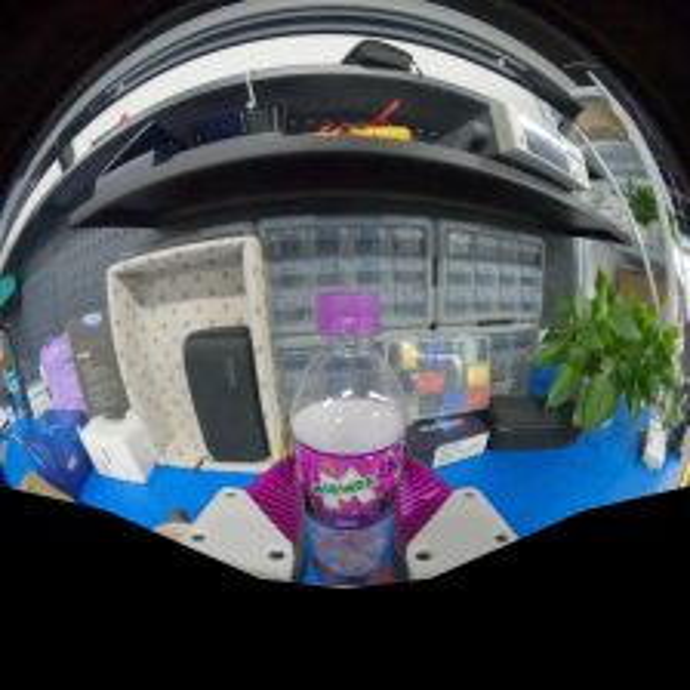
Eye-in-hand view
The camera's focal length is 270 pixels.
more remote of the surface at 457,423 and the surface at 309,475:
The surface at 457,423.
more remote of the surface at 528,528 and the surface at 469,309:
The surface at 469,309.
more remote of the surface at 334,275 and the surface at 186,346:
The surface at 334,275.
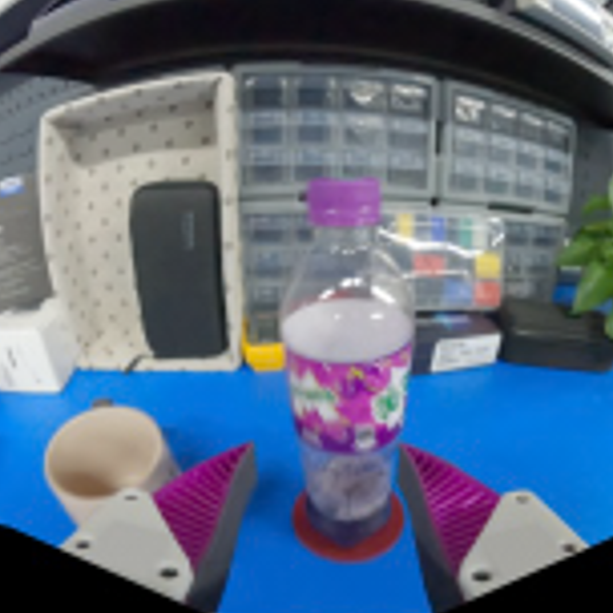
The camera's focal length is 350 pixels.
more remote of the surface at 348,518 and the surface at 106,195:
The surface at 106,195.
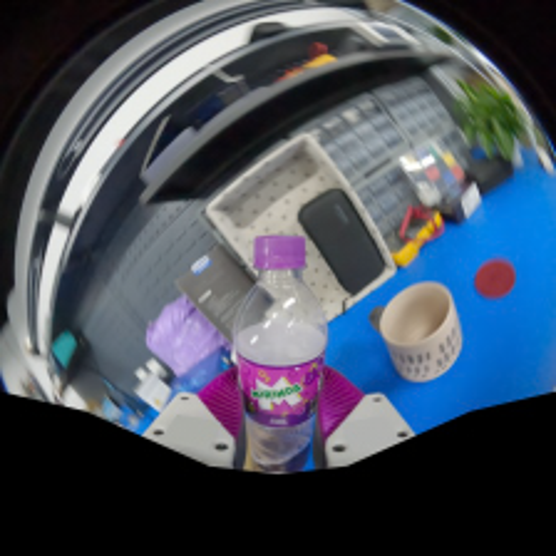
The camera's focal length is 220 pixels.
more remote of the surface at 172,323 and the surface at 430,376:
The surface at 172,323.
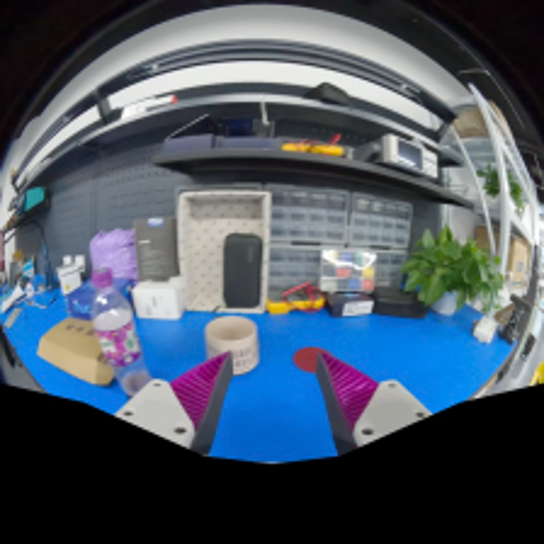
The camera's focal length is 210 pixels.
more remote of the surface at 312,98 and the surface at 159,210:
The surface at 159,210.
